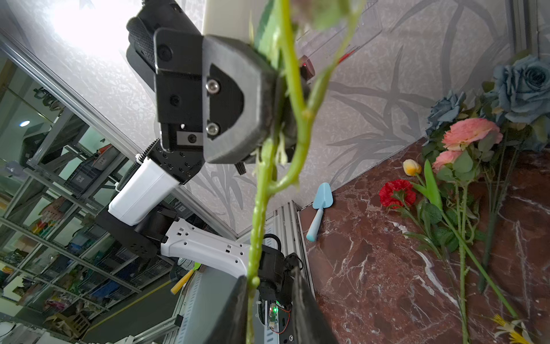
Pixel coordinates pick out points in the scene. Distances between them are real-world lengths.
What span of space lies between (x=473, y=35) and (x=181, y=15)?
70.9 cm

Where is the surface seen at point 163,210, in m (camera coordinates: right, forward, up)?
(-0.211, 0.387, -0.070)

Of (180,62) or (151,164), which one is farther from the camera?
(151,164)

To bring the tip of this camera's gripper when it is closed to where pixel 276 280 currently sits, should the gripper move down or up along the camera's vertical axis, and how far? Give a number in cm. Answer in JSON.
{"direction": "down", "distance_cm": 15.8}

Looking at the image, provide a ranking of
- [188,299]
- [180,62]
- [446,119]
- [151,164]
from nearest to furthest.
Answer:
[180,62] → [151,164] → [446,119] → [188,299]

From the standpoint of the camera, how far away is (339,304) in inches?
15.95

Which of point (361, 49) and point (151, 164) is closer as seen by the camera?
point (151, 164)

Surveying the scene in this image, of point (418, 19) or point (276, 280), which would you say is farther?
point (418, 19)

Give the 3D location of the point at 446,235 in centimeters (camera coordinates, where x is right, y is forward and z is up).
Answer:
(32.5, 35.2, -10.6)

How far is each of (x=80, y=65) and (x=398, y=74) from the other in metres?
0.876

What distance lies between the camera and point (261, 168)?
71 millimetres

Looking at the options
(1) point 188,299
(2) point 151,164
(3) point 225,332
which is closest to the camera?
(3) point 225,332

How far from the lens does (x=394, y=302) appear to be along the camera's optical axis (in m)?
0.348

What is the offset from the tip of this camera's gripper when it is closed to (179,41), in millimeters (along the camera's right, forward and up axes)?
(-50, 10, 118)

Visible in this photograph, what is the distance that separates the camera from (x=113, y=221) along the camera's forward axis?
32.5 cm

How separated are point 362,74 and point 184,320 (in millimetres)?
939

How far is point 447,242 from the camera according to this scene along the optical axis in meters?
0.355

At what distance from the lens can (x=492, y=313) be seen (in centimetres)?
27.3

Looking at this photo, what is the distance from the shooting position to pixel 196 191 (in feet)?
2.425

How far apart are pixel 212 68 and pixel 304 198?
67.8cm

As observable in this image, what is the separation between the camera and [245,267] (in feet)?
1.284

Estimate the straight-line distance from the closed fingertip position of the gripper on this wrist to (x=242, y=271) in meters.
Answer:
0.325

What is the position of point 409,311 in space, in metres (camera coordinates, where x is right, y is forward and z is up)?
(0.241, 0.328, -0.218)

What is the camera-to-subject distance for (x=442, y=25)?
1.587ft

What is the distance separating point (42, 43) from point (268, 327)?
879 millimetres

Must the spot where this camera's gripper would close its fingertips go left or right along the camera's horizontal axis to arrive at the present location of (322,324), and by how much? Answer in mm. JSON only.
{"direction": "right", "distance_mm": 17}

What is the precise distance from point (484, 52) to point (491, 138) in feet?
1.082
